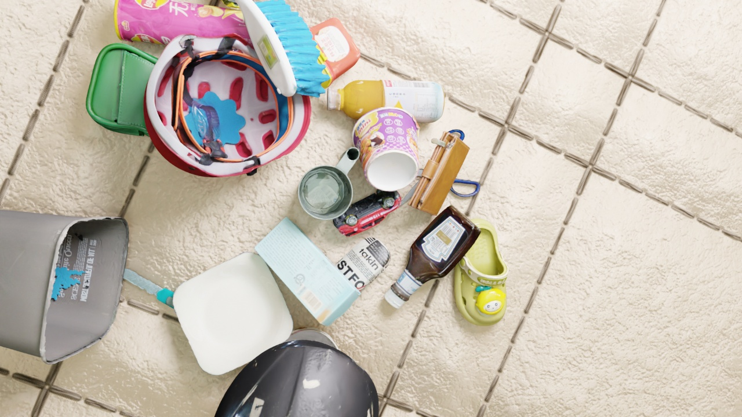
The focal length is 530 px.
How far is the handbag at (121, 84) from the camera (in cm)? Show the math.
Edge pixels: (124, 43), (114, 131)
Real size ≈ 13.7 cm
Size in the image = √((124 − 114)² + (131 − 43)²) = 89 px
Depth = focal length × real size / size in the image = 530 × 13.7 / 89 = 81.6 cm
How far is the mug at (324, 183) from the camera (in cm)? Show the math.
Edge pixels: (356, 148), (308, 214)
Real size ≈ 13.1 cm
Size in the image = √((356 − 308)² + (214 − 148)²) = 82 px
Depth = focal length × real size / size in the image = 530 × 13.1 / 82 = 84.7 cm
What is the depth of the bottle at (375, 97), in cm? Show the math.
Edge pixels: (326, 96), (444, 103)
Real size ≈ 19.3 cm
Size in the image = √((444 − 326)² + (103 − 96)²) = 118 px
Depth = focal length × real size / size in the image = 530 × 19.3 / 118 = 86.7 cm
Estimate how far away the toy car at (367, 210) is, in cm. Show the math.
Edge pixels: (336, 228), (400, 195)
Real size ≈ 12.0 cm
Size in the image = √((400 − 336)² + (228 − 195)²) = 72 px
Depth = focal length × real size / size in the image = 530 × 12.0 / 72 = 88.3 cm
